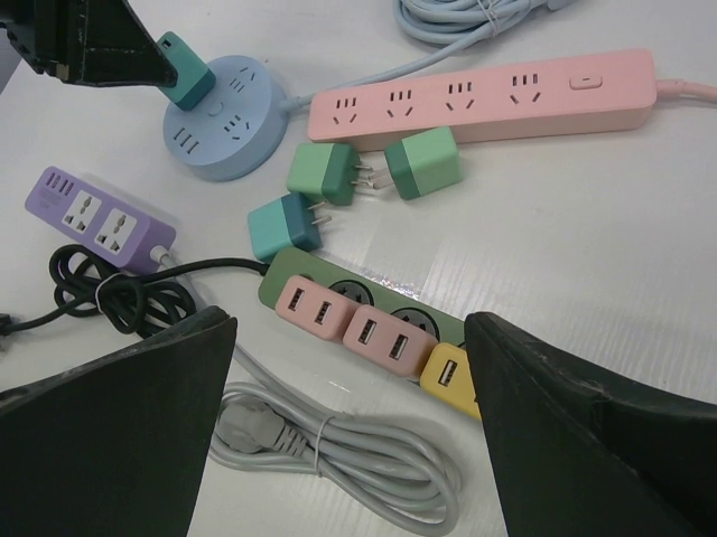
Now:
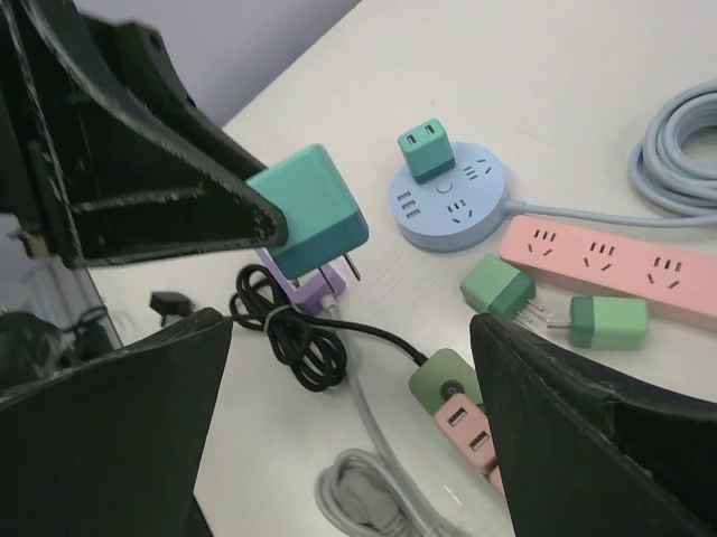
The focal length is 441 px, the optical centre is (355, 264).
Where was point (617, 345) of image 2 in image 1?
[440, 180]
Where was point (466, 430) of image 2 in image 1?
[307, 307]
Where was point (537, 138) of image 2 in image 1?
[319, 16]
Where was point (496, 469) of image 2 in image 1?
[347, 331]
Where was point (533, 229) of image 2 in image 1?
[334, 101]
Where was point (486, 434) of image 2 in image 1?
[329, 304]
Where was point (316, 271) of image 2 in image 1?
[132, 224]
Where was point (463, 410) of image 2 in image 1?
[300, 290]
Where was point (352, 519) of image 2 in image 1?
[243, 452]
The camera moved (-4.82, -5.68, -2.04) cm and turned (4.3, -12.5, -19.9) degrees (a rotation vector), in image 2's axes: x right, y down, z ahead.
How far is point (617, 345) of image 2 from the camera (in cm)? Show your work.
Same point in image 1: (440, 180)
Lens distortion: small
Corrected for the turn = (440, 180) rotated by (-4.3, 12.5, 19.9) degrees = (563, 262)
Parallax in y = 262 - 345 = -83 px
Pixels from centre = 262 - 264 = -2 px
Depth = (focal length * move down - pixels from centre * move ahead) / parallax = (441 * (-5.68) - (-2) * (-2.04)) / (-83) = (-2504.88 - 4.08) / (-83) = -2508.96 / (-83) = 30.2 cm
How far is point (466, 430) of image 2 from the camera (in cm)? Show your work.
Same point in image 1: (307, 307)
Lens distortion: small
Corrected for the turn = (307, 307) rotated by (-4.3, 12.5, 19.9) degrees = (384, 338)
Parallax in y = 338 - 430 = -92 px
Pixels from centre = 338 - 264 = 74 px
Depth = (focal length * move down - pixels from centre * move ahead) / parallax = (441 * (-5.68) - 74 * (-2.04)) / (-92) = (-2504.88 - (-150.96)) / (-92) = -2353.92 / (-92) = 25.6 cm
